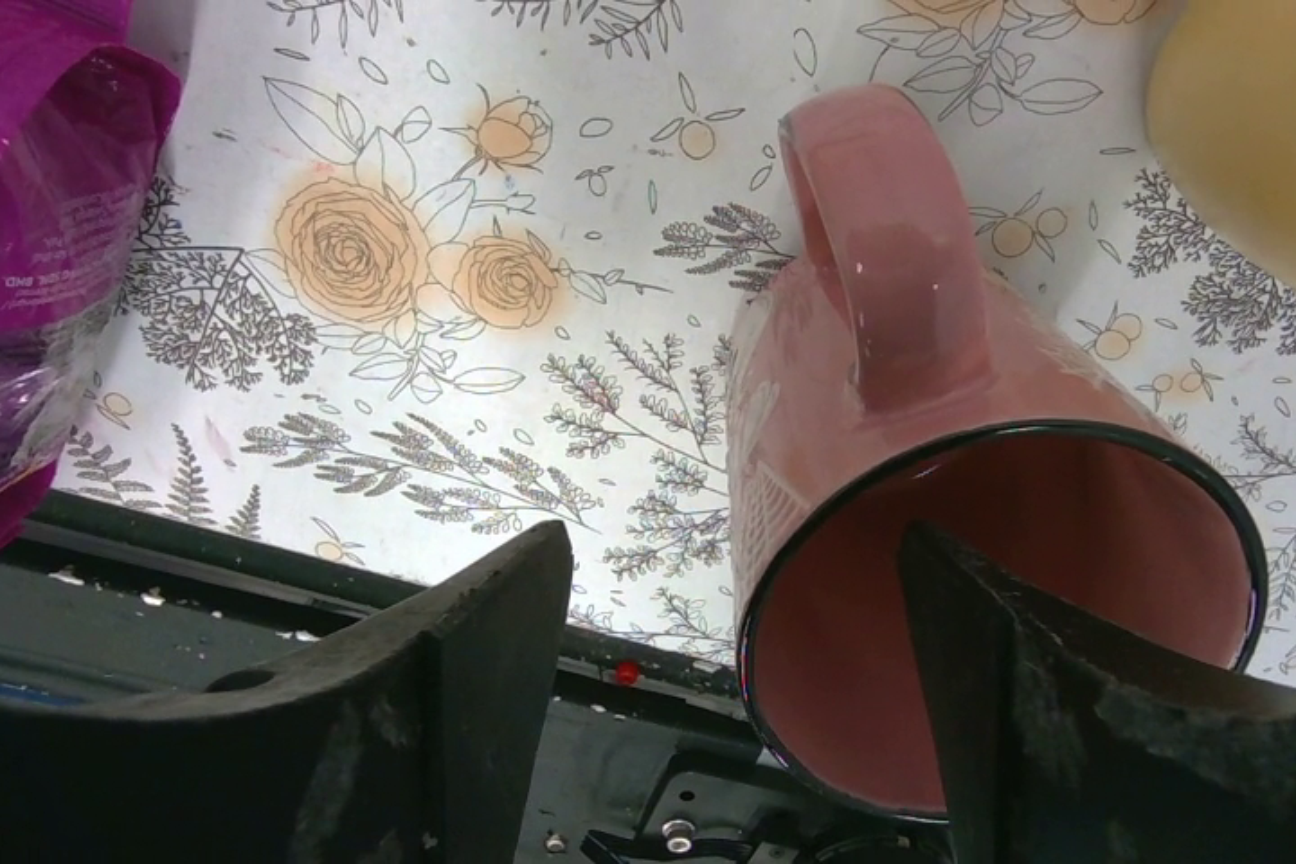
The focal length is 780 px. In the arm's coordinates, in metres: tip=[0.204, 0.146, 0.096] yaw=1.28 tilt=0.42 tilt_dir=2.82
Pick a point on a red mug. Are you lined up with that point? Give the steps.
Red mug: at (924, 409)
Spot straight below the gripper: (732, 373)
Offset right in the image ≈ 0.026 m
Offset up in the image ≈ 0.040 m, after correcting for the viewing angle (in raw pixels, the point is below the landing spot)
Image right, in the arm's axes = (cos(yaw), sin(yaw)) = (cos(1.28), sin(1.28)) = (0.287, 0.958)
Image up, in the arm's axes = (-sin(yaw), cos(yaw)) = (-0.958, 0.287)
Move = offset right * image right + offset up * image up = 0.026 * (0.287, 0.958) + 0.040 * (-0.958, 0.287) = (-0.031, 0.036) m
Target = tip + move = (0.204, 0.146) + (-0.031, 0.036) = (0.173, 0.182) m
Distance to move = sqrt((-0.031)^2 + 0.036^2) = 0.048 m
Lined up (within 0.02 m)? 0.048 >= 0.02, so no
